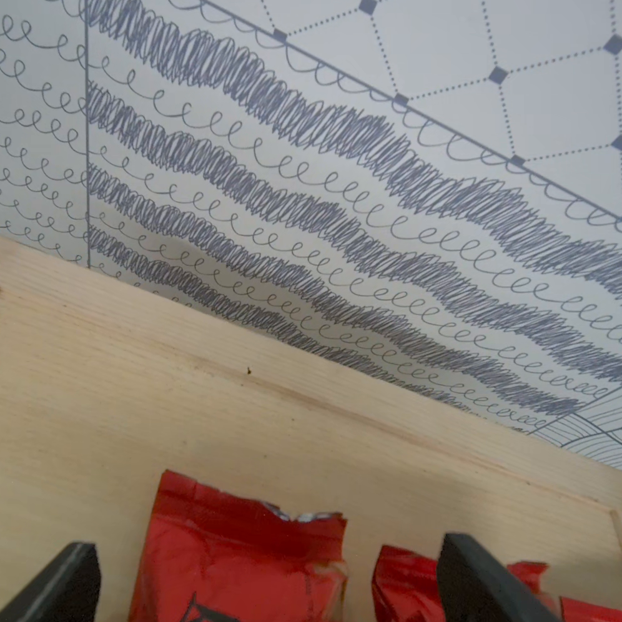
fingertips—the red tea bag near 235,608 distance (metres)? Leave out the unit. 0.011
